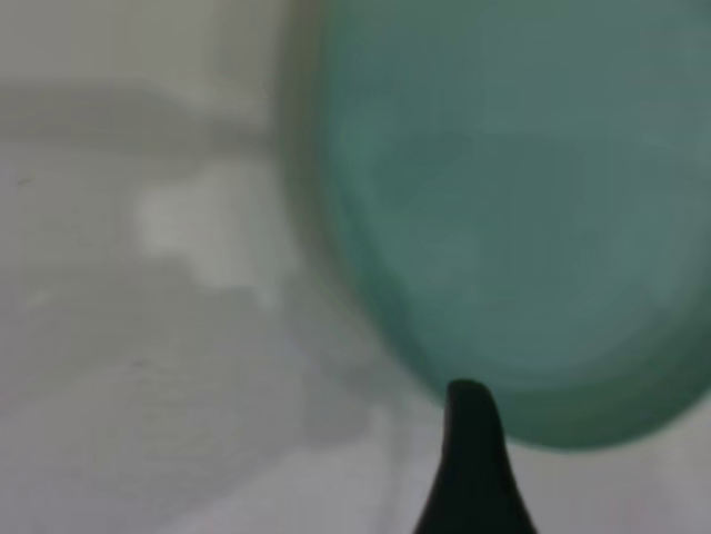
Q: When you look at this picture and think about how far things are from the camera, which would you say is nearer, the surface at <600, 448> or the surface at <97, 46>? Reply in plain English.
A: The closer one is the surface at <97, 46>.
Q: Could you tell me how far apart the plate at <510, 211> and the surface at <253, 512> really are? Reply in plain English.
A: My estimate is 12.6 cm.
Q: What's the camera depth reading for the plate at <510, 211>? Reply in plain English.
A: About 23.0 cm from the camera.
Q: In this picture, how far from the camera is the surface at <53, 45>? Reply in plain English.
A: I'd say 17.1 cm.
